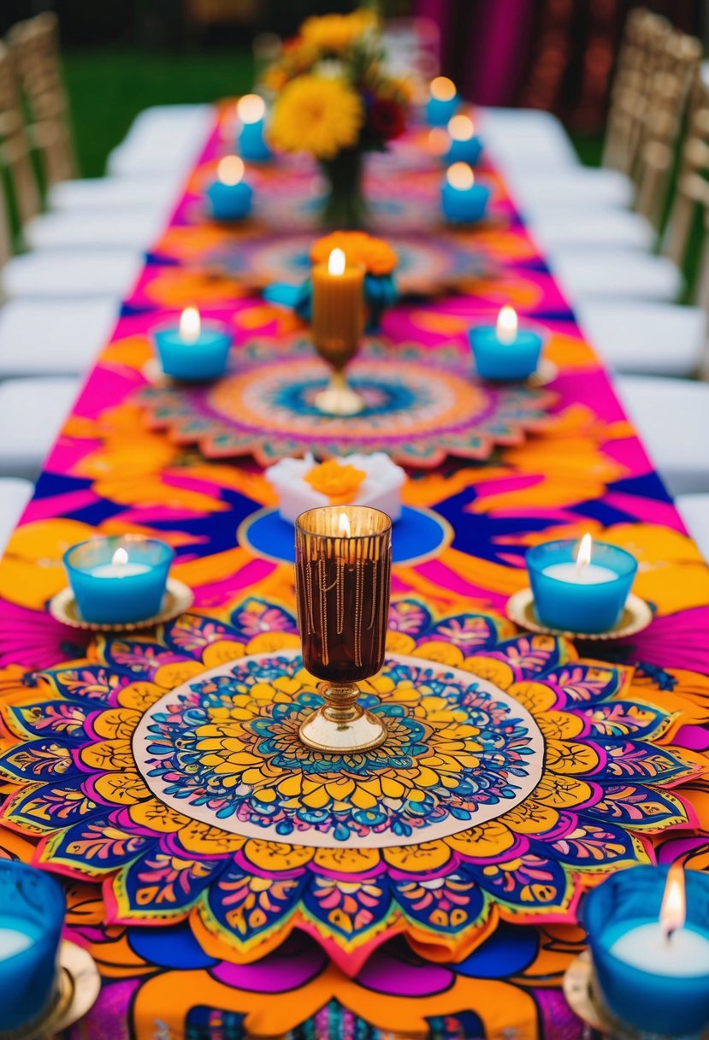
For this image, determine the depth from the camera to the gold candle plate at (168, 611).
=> about 156 cm
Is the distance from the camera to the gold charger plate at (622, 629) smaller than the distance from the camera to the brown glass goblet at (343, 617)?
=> nope
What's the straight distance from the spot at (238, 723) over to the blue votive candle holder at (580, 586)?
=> about 29 cm
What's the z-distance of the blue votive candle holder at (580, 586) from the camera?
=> about 152 cm
